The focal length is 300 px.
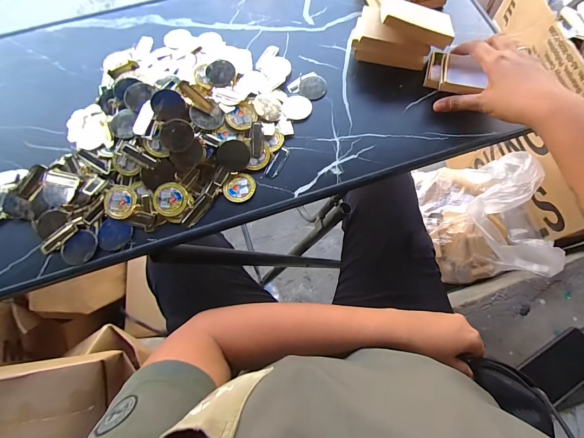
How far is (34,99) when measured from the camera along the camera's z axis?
0.468 metres

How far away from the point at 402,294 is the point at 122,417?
408 millimetres

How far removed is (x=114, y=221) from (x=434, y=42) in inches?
17.22

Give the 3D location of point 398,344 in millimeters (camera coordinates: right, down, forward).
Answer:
(117, 135, 324)

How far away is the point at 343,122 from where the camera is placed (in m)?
0.378

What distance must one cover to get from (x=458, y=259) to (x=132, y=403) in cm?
73.2

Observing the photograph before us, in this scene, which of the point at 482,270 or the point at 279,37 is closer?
the point at 279,37

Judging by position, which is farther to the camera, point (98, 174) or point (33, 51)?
point (33, 51)

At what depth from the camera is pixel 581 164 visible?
0.255 m

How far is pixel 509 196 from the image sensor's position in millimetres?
620

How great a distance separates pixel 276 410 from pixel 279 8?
0.506 meters

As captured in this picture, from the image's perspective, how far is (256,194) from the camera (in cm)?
36.1

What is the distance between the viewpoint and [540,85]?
278mm

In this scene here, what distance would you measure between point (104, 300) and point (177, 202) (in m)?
0.597

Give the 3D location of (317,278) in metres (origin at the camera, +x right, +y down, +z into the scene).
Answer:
(0.092, 0.195, 1.007)

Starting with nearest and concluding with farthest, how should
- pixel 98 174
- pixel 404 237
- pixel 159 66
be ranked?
pixel 98 174 < pixel 159 66 < pixel 404 237

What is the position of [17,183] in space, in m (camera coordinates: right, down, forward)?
(-0.316, -0.043, 0.377)

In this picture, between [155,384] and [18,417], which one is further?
[18,417]

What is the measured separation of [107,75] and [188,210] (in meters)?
0.233

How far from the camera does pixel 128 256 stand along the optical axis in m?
0.353

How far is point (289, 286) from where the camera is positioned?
1.023m

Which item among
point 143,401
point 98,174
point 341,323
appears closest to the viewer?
point 143,401

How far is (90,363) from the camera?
1.799ft
